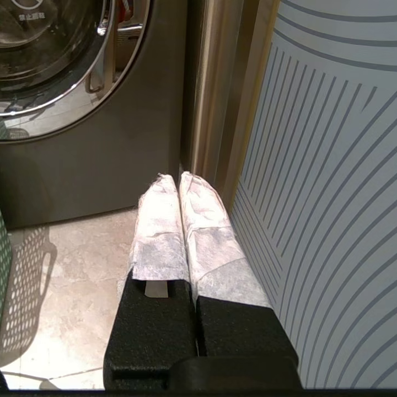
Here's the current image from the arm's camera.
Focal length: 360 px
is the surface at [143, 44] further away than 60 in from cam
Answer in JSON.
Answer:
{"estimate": false}
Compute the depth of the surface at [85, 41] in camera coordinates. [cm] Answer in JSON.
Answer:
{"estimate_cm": 59.0}
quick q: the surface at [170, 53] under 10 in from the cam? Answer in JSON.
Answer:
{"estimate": false}
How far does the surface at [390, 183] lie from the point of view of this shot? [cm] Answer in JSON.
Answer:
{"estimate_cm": 22.3}
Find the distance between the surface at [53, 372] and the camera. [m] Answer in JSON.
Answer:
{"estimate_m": 0.659}
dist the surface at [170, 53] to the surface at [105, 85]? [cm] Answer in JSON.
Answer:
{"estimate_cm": 13.6}
